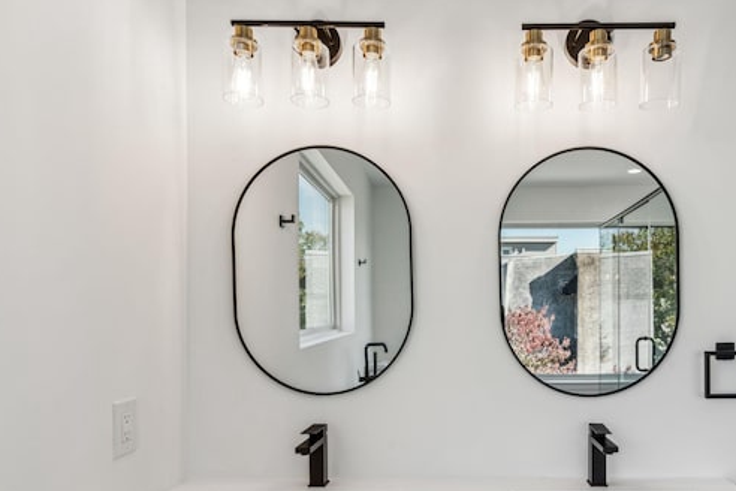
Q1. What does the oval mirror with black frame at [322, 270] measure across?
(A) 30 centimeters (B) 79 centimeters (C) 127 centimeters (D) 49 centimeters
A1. (D) 49 centimeters

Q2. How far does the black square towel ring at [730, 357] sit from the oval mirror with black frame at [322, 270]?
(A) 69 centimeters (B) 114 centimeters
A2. (B) 114 centimeters

